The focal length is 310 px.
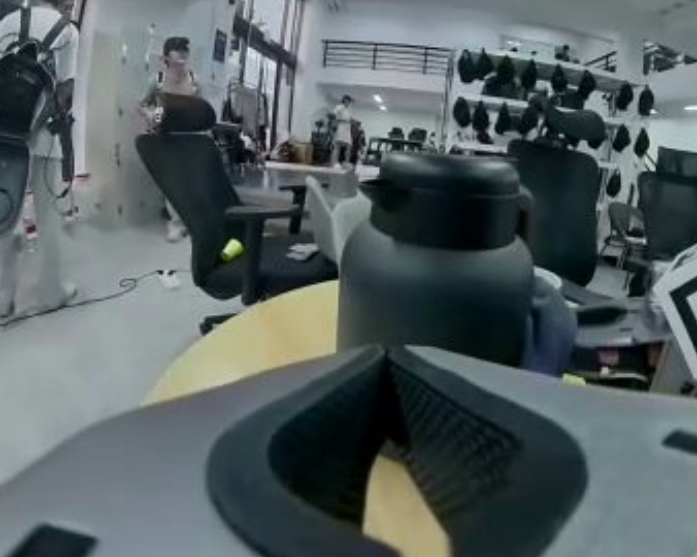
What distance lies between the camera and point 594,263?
3.469ft

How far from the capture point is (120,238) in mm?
2553

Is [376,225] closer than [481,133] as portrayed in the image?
Yes

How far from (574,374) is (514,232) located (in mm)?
125

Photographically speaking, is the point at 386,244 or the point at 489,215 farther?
the point at 386,244

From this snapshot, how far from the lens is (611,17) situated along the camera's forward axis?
191.5cm

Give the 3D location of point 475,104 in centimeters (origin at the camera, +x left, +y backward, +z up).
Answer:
(-107.5, -221.4, 145.2)

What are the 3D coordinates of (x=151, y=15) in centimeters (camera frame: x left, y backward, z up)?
(242.4, -249.6, 282.8)

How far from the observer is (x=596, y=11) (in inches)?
76.07

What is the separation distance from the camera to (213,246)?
1249 millimetres

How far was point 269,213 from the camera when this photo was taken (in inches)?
35.90

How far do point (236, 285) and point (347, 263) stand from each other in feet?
3.556

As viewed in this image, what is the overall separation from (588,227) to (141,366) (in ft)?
6.470

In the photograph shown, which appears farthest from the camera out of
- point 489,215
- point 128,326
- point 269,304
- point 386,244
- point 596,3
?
point 596,3

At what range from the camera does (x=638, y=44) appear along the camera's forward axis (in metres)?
1.972

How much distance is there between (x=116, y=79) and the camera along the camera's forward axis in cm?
211.2

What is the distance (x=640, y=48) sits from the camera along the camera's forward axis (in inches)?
78.38

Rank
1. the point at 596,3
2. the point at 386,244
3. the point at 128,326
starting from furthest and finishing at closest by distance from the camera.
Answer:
the point at 596,3
the point at 128,326
the point at 386,244

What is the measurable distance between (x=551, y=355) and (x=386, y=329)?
0.125m

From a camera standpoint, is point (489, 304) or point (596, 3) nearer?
point (489, 304)

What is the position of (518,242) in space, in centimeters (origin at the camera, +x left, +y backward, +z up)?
(-10.3, -17.3, 1.8)

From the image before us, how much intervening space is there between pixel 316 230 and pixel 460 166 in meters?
1.048

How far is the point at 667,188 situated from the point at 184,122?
226.3 centimetres
